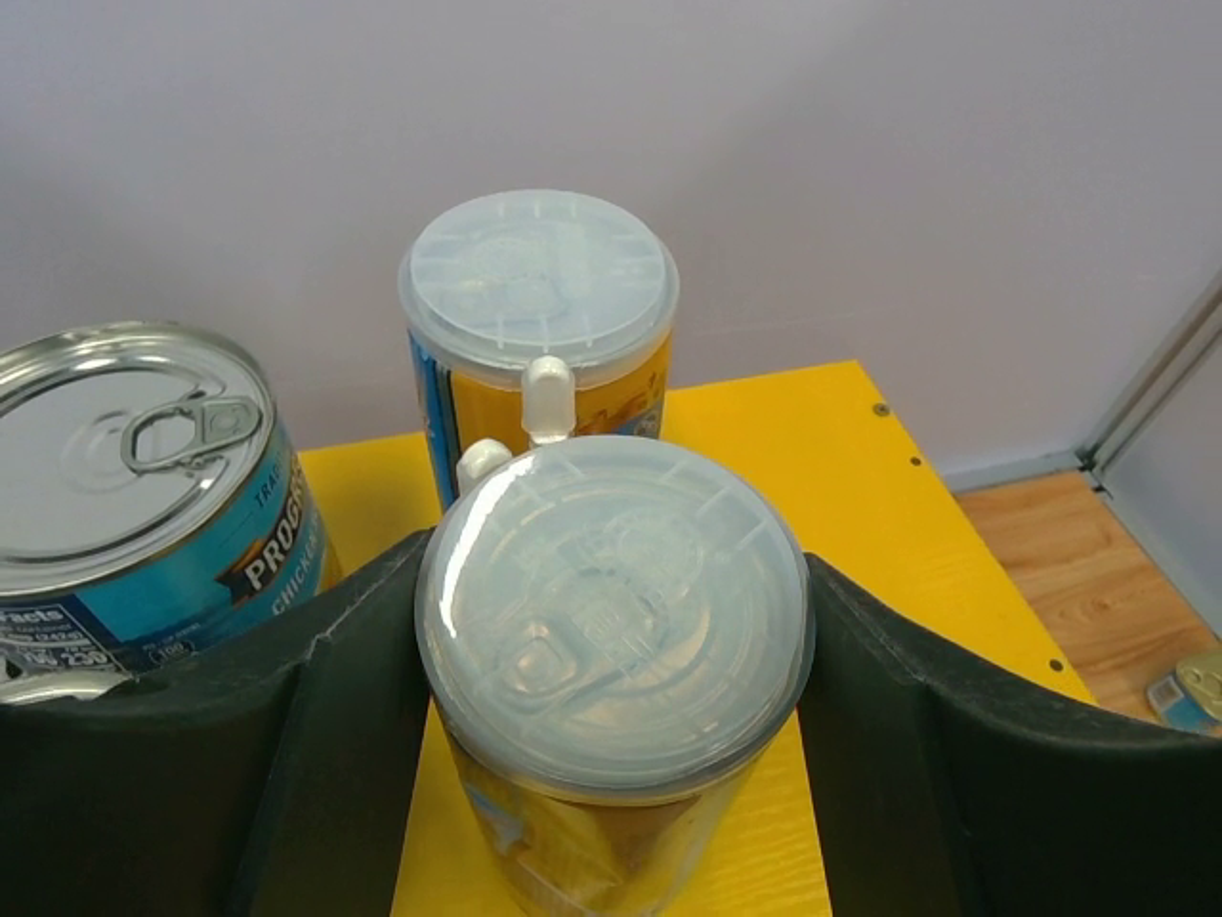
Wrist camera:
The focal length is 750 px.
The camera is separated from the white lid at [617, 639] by 4.5 inches.
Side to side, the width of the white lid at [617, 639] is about 2.4 inches.
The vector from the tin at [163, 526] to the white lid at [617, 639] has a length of 4.4 inches.
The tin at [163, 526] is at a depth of 6.3 inches.
